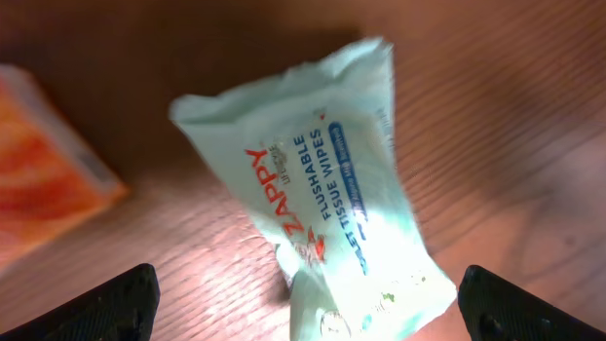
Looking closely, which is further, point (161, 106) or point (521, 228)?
point (521, 228)

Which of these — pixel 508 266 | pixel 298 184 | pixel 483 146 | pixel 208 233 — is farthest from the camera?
pixel 508 266

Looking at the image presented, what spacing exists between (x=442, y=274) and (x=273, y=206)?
0.271 ft

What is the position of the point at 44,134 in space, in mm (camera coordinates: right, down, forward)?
(-79, -11, 96)

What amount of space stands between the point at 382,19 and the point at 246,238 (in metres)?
0.112

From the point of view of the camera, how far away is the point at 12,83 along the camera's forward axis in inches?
3.90

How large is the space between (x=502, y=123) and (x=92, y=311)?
0.619 ft

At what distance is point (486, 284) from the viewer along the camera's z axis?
3.24 inches

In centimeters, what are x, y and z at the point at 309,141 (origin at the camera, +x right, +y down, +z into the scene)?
(0.2, -0.9, 10.2)

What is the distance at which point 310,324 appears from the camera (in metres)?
0.123

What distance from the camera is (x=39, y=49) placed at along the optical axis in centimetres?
10.5

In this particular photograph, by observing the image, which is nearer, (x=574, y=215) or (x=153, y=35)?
(x=153, y=35)

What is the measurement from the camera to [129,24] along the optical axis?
111 mm

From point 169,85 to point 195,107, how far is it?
0.020 metres

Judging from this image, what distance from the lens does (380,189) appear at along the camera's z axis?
112mm

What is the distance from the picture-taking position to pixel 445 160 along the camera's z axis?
15.9cm

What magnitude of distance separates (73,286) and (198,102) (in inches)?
3.38

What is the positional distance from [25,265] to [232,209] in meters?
0.076

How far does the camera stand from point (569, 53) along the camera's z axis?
0.559ft

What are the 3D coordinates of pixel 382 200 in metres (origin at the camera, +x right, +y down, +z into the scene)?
(0.029, 0.011, 0.114)

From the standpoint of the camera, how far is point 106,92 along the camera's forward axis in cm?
11.3

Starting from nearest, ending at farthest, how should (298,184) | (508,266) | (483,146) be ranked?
(298,184)
(483,146)
(508,266)
